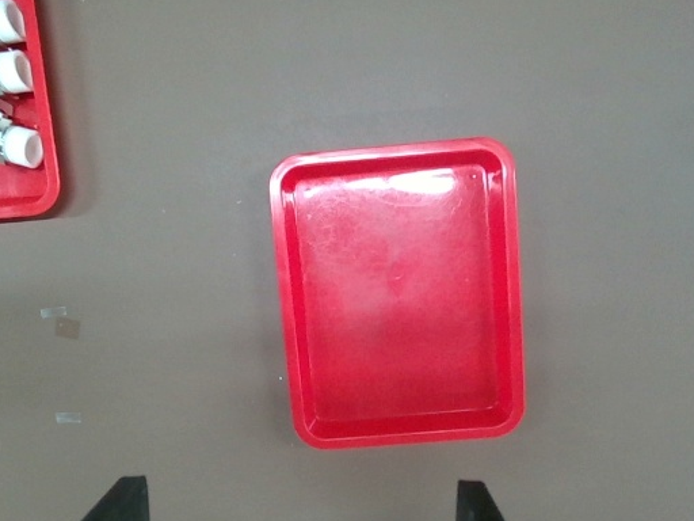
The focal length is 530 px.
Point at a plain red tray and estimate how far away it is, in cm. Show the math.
Pixel: (400, 292)
Opposite edges: (389, 147), (417, 443)
Size in pixels = sqrt((417 - 389)**2 + (443 - 147)**2) = 297 px
True size ~ 33.0 cm
Depth = focal length * true size / size in pixels = 530 * 33.0 / 297 = 58.9 cm
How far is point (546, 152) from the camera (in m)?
0.58
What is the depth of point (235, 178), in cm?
59.6
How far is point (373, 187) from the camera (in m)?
0.59
